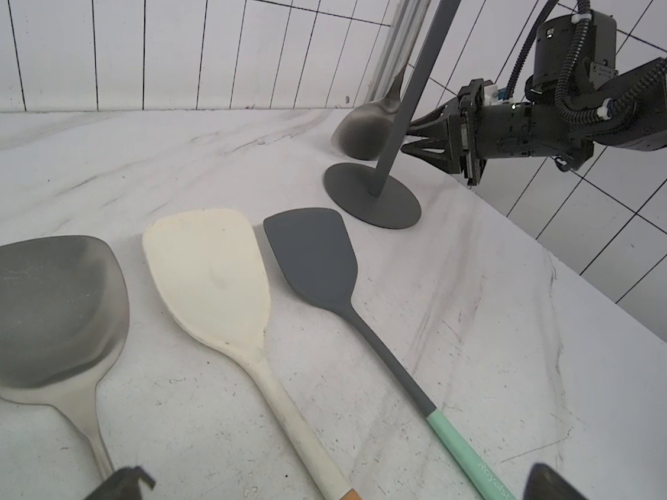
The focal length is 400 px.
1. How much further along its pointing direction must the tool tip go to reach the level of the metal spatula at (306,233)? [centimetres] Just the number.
28.3
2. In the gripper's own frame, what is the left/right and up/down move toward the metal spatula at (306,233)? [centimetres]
left: 0.9, then down: 6.4
